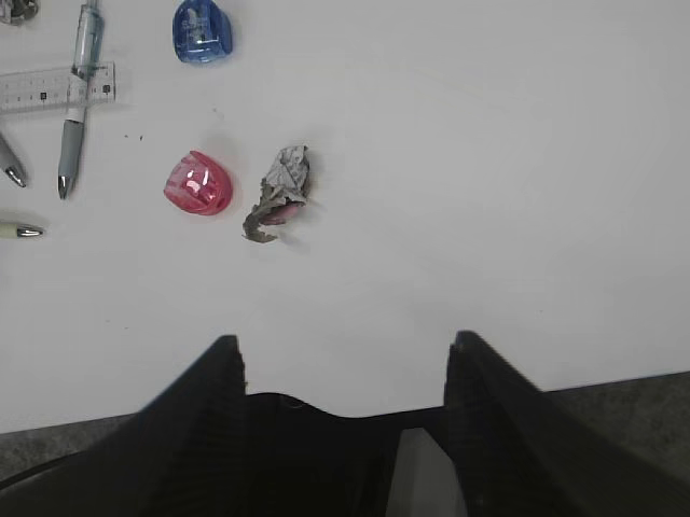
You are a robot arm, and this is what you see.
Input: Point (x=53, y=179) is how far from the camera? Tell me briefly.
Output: From the viewpoint of this photo, point (x=53, y=179) is 386 mm away.
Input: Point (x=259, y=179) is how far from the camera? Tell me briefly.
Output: From the viewpoint of this photo, point (x=259, y=179) is 356 mm away.
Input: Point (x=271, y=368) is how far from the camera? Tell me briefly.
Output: From the viewpoint of this photo, point (x=271, y=368) is 348 mm away.
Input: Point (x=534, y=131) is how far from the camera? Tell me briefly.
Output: From the viewpoint of this photo, point (x=534, y=131) is 323 mm away.
